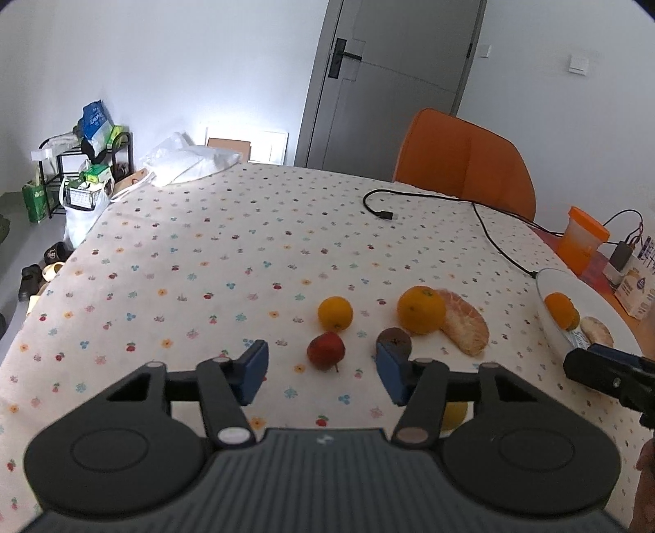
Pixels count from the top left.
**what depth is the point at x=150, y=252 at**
Close to 9.6 inches.

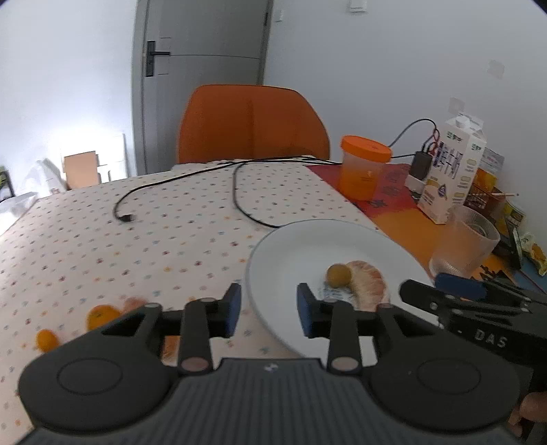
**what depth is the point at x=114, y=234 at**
Close to 11.9 inches.

